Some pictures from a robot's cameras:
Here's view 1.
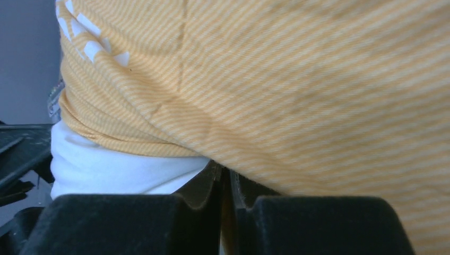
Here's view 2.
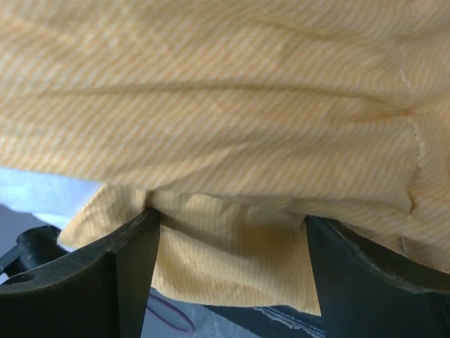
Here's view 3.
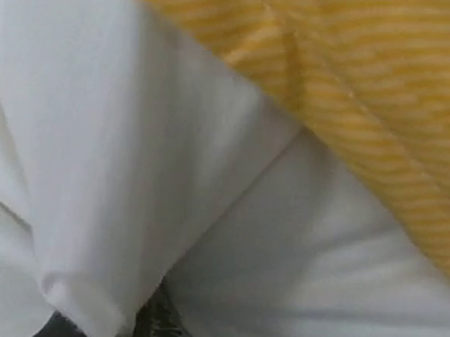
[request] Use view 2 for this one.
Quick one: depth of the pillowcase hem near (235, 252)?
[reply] That's 13.7 cm.
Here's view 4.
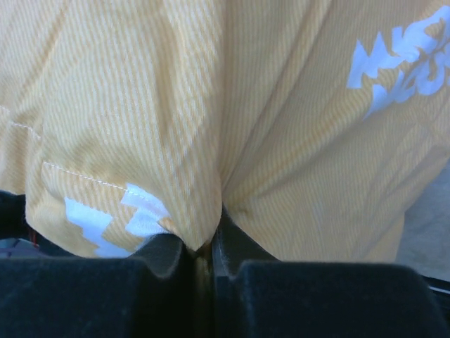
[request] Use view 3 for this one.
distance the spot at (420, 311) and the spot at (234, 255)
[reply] 4.6 cm
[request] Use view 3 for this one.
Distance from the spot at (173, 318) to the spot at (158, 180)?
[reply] The distance is about 2.6 cm.
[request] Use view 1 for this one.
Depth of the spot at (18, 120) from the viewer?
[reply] It's about 54.2 cm away.
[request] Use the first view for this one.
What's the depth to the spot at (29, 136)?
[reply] 19.8 cm or so.
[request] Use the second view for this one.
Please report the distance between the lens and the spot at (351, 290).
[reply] It's roughly 9.1 cm from the lens.
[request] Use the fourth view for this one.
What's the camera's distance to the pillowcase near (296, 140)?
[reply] It's roughly 14.1 cm from the lens.
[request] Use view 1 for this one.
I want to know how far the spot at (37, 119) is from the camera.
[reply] It's 57.2 cm away.
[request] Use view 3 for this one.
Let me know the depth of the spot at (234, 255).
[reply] That's 14.4 cm.
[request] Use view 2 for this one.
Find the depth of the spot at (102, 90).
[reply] I'd say 10.7 cm.
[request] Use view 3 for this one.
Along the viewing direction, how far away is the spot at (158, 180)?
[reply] 12.8 cm from the camera.
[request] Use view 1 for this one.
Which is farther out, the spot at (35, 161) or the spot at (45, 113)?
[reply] Looks like the spot at (45, 113).
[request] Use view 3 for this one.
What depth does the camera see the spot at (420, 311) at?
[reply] I'd say 15.4 cm.
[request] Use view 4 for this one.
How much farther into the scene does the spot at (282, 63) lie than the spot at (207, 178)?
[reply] 2.6 cm behind.
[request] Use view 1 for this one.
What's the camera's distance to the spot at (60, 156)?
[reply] It's roughly 16.9 cm from the lens.
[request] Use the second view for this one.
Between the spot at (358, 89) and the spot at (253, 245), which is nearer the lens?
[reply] The nearer one is the spot at (358, 89).
